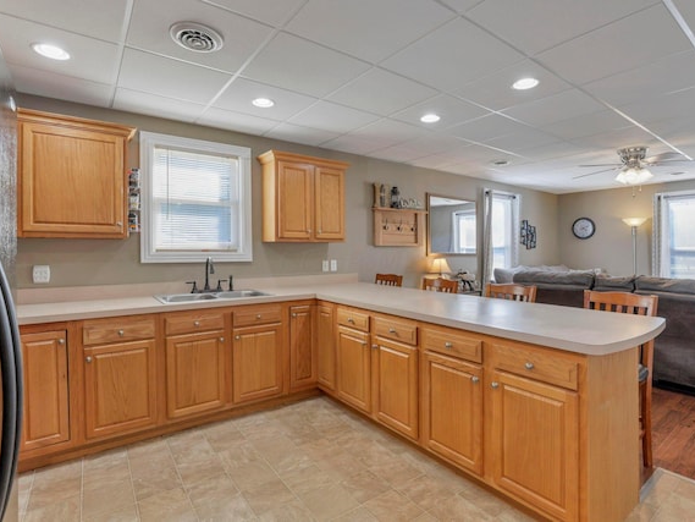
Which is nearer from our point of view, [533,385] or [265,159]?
[533,385]

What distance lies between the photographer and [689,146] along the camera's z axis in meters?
4.20

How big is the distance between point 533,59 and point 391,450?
2.57m

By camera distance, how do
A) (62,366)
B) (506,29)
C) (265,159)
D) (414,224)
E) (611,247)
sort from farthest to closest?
(611,247)
(414,224)
(265,159)
(62,366)
(506,29)

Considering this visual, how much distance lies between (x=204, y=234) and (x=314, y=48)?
2061 mm

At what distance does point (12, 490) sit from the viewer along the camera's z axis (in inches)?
46.0

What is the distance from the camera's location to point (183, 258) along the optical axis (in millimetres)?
3547

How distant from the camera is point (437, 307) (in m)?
2.55

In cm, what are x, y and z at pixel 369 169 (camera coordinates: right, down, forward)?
(27, -110, 484)

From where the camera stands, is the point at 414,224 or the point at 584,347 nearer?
the point at 584,347

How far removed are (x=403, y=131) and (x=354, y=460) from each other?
2.83 meters

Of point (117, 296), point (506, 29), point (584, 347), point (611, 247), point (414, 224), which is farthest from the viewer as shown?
point (611, 247)

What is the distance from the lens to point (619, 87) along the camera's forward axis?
2.75 m

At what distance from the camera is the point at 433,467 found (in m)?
2.38

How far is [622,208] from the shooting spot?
279 inches

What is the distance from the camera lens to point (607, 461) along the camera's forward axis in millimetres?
1710

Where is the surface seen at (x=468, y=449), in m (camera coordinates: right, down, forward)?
(0.64, 0.99, 2.12)

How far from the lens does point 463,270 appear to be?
589 centimetres

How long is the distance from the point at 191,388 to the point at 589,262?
24.2 ft

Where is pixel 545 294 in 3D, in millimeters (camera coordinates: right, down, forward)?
(2083, 346, 4184)

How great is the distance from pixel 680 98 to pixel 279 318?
11.4 ft

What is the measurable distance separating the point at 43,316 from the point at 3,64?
1711 mm

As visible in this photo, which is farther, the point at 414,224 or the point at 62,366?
the point at 414,224
